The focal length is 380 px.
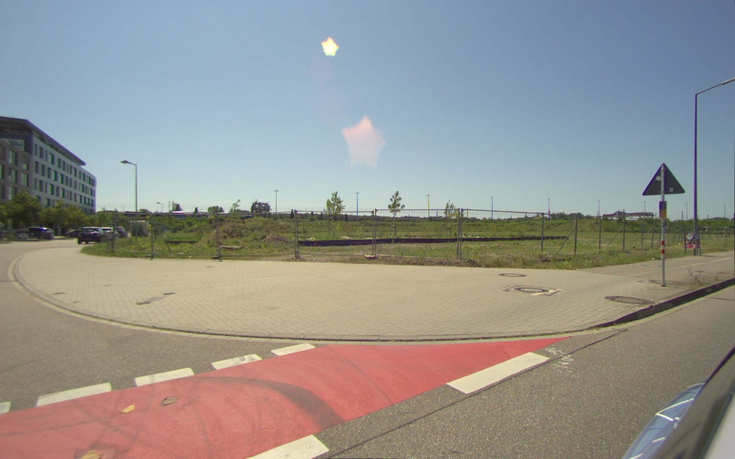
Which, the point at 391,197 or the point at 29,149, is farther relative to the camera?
the point at 29,149

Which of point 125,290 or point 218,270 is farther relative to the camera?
point 218,270

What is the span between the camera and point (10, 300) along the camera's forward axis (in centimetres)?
800

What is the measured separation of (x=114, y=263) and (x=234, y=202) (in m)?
36.4

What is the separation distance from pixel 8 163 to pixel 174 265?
257 ft

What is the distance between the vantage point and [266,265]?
534 inches

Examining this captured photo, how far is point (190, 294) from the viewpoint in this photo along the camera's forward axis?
27.0ft

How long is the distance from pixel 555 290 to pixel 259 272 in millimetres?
8105

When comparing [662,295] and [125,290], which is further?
[125,290]

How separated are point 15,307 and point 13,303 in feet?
2.47

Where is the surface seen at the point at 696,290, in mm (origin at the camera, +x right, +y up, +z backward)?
(7099, -1347, -8084)

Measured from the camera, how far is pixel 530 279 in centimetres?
957

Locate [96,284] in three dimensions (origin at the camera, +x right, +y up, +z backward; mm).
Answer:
(-7121, -1531, -10157)

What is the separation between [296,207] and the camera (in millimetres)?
16231

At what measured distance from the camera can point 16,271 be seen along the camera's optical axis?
13.6m

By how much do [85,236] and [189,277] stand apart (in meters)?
28.2

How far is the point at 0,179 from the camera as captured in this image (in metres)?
64.3

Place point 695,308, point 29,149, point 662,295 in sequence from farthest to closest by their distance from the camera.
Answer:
point 29,149, point 662,295, point 695,308

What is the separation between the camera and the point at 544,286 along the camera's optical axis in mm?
8427

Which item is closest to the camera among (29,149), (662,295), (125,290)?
(662,295)

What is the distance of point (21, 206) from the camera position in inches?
1796

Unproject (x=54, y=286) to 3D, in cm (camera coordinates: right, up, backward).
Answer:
(-810, -156, -998)

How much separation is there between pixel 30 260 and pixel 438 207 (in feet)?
58.5
